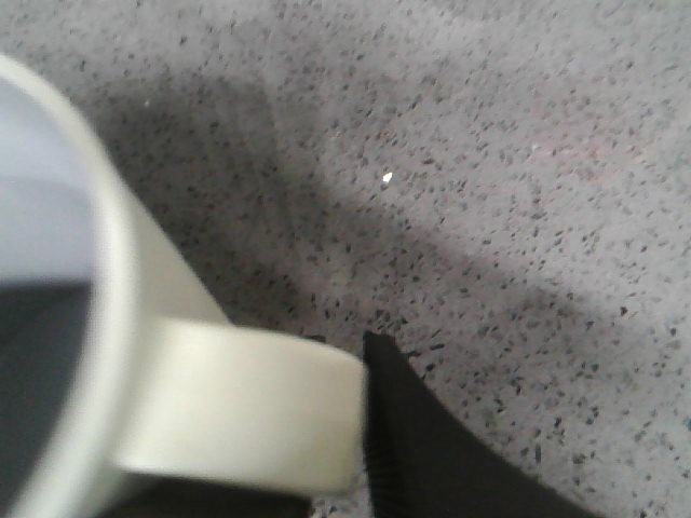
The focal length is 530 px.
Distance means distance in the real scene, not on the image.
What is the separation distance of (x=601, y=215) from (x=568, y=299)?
31mm

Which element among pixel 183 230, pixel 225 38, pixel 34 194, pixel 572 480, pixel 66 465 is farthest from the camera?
pixel 225 38

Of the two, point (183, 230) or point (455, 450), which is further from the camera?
point (183, 230)

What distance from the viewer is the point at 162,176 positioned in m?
0.18

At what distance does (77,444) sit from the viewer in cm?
6.9

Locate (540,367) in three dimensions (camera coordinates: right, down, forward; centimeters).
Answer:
(5.8, 3.5, 15.5)

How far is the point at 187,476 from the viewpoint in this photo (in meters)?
0.06

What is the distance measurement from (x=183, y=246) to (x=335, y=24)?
0.10 meters

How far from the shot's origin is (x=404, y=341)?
158 mm

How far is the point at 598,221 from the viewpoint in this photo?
0.559ft

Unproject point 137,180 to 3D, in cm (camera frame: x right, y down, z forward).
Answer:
(-6.8, -2.2, 17.9)

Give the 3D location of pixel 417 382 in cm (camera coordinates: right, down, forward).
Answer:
(1.3, 2.3, 9.2)

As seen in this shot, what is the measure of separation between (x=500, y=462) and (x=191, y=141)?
0.490ft

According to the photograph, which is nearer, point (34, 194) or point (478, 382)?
point (34, 194)

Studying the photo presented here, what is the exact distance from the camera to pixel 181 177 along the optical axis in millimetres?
179

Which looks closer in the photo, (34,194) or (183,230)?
(34,194)

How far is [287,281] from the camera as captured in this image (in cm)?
16.5

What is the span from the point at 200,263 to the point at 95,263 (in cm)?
4.2

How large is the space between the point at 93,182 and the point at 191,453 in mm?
40

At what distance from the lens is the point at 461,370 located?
0.509ft

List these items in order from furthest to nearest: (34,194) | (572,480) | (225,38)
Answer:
(225,38) > (572,480) > (34,194)

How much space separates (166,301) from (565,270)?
12.6 centimetres

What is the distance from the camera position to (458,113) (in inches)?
7.25
